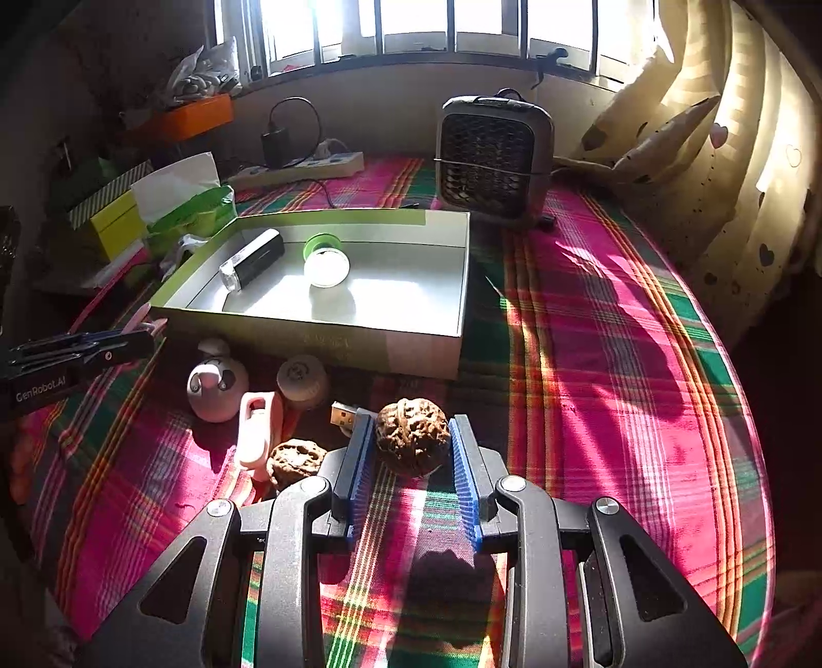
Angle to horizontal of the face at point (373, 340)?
about 90 degrees
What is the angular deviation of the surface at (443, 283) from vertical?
about 89 degrees
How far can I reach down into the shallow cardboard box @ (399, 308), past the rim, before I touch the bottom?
about 3.5 cm
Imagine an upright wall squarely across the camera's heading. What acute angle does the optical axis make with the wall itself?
about 44 degrees
